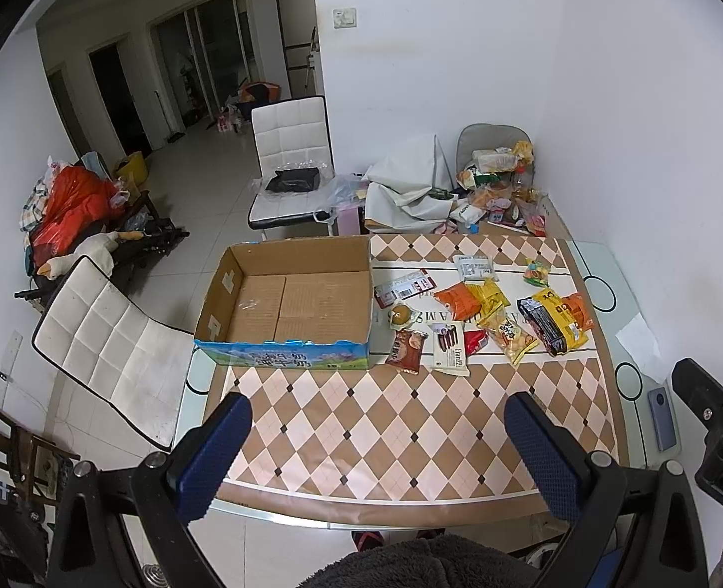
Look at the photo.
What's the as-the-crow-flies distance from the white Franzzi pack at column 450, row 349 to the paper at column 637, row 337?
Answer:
roughly 52.9 centimetres
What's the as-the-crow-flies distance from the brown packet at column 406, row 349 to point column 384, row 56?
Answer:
roughly 113.5 centimetres
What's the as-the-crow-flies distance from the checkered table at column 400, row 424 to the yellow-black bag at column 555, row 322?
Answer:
roughly 37.8 centimetres
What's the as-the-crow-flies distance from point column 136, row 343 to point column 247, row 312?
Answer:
roughly 72.8 centimetres
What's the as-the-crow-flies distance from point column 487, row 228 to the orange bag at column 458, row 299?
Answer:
roughly 66.4 centimetres
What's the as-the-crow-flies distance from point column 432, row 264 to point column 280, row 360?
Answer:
roughly 41.2 centimetres
